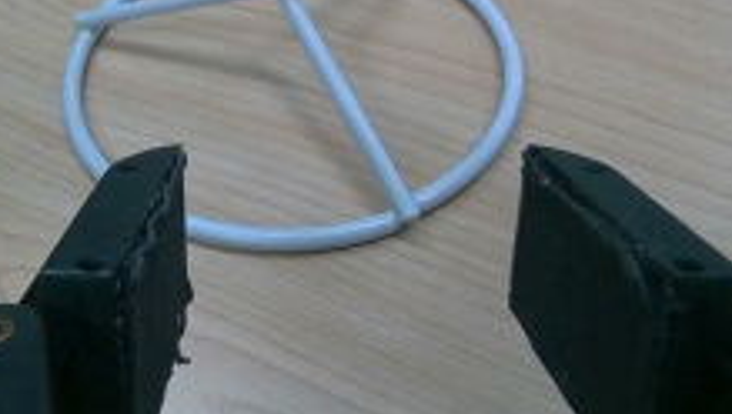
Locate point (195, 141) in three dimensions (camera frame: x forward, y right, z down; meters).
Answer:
(0.195, -0.047, -0.018)

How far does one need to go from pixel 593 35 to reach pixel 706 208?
6.7cm

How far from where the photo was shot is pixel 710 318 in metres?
0.07

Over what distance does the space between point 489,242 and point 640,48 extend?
89 millimetres

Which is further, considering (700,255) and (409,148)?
(409,148)

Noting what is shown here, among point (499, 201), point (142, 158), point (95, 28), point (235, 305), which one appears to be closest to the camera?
point (142, 158)

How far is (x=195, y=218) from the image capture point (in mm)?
176

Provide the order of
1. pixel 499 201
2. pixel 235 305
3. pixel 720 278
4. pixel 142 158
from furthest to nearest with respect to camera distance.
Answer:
1. pixel 499 201
2. pixel 235 305
3. pixel 142 158
4. pixel 720 278

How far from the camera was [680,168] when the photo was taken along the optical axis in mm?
195

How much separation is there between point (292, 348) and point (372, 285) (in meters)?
0.02

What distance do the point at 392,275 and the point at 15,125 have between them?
115 mm

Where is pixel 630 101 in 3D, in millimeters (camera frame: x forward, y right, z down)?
(210, 73, -30)

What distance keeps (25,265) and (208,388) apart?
57 millimetres

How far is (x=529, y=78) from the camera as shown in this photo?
21.4 centimetres

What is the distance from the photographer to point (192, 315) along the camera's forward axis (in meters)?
0.16

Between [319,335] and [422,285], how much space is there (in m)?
0.03

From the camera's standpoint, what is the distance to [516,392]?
0.515 feet

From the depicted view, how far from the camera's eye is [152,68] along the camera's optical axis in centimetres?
21.3

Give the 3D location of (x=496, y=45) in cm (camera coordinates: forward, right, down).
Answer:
(22.3, 3.9, -5.0)

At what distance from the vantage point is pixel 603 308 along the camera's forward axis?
0.274 feet

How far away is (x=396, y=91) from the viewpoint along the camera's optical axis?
0.21 m

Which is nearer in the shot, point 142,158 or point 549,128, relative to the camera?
point 142,158

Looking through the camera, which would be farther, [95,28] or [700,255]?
[95,28]
